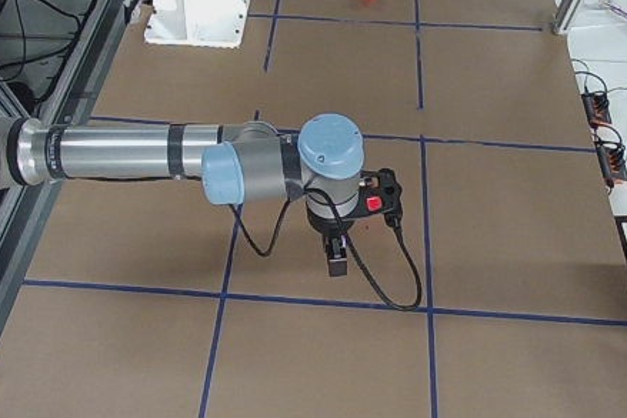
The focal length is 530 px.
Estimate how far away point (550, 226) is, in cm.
111.2
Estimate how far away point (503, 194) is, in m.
1.155
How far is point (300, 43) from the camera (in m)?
1.425
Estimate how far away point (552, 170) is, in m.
1.192
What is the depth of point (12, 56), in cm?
241.6
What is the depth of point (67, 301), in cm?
101.8
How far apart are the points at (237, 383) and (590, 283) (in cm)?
70.2
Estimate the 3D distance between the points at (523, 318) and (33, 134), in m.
0.892
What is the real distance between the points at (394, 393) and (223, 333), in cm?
32.8
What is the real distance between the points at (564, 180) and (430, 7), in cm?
62.3
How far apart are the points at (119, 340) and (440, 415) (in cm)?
59.3
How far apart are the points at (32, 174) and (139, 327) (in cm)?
40.4
